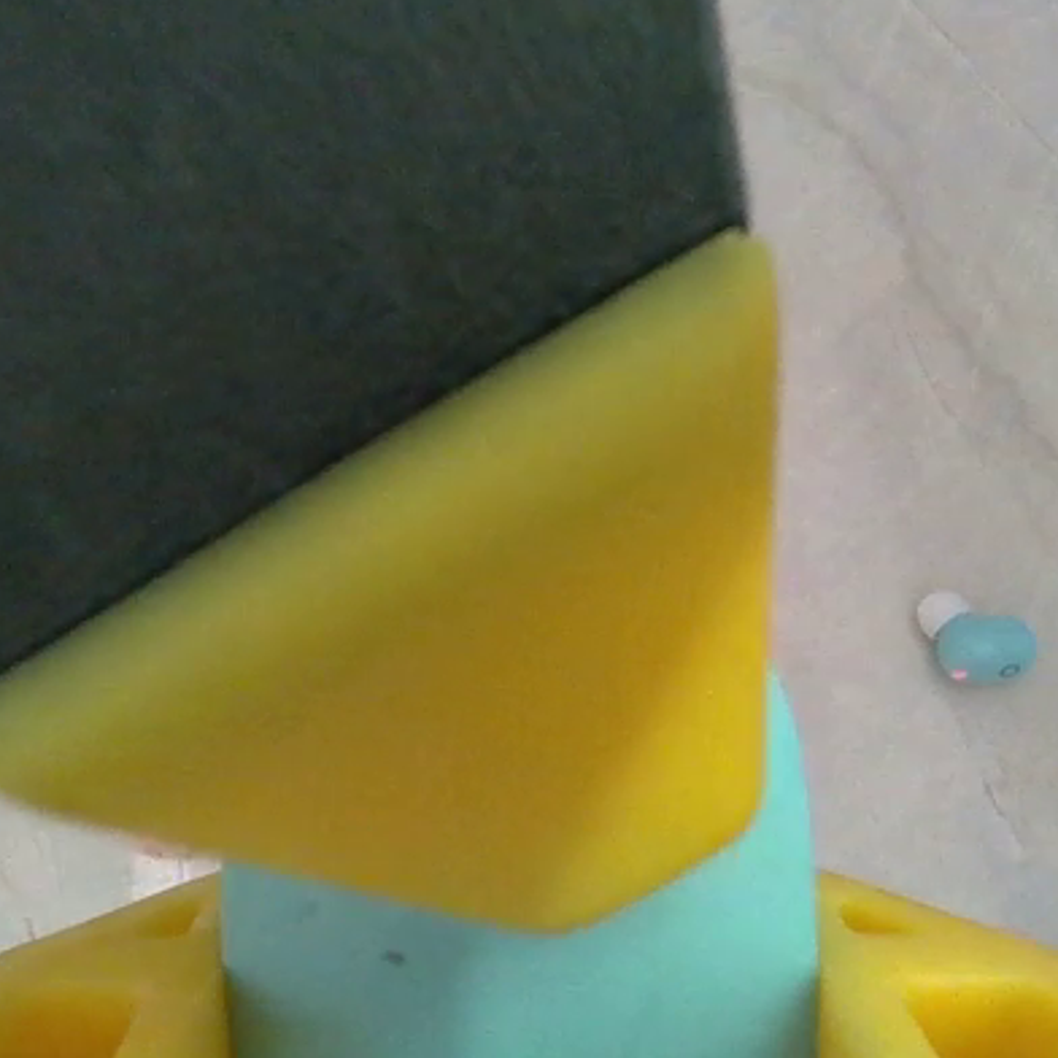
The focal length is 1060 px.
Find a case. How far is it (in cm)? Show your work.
Position in the image: (546, 1043)
Edges: (227, 970), (816, 924)
Apparent size = √((816 - 227)² + (970 - 924)²) = 591 px
Real size ≈ 4.0 cm
Distance = focal length · real size / apparent size = 1060 · 4.0 / 591 = 7.2 cm
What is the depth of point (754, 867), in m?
0.07
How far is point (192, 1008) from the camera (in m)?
0.07
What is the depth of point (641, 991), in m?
0.07
